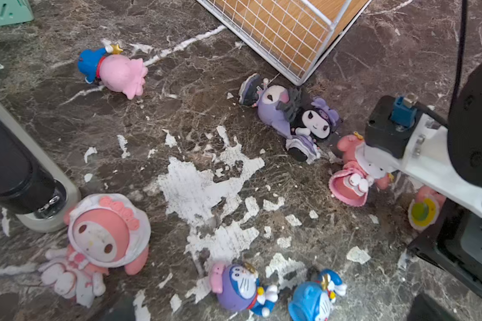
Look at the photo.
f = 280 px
Input: With 12 o'clock as straight ahead, which is closer to the direction of the pink toy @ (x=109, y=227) for a viewer at the camera looking where it looks: 9 o'clock or 3 o'clock?
Output: 9 o'clock
Input: From the camera's view, which way, right or left, would the pink toy need to slide to meet the gripper?
Output: right
Input: Would the pink figurine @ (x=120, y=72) appear on the right or left if this photo were shown mirrored?
Output: right
Input: If the next step is grabbing the pink figurine, which way, right or left in the camera image, should the gripper head?
Output: left
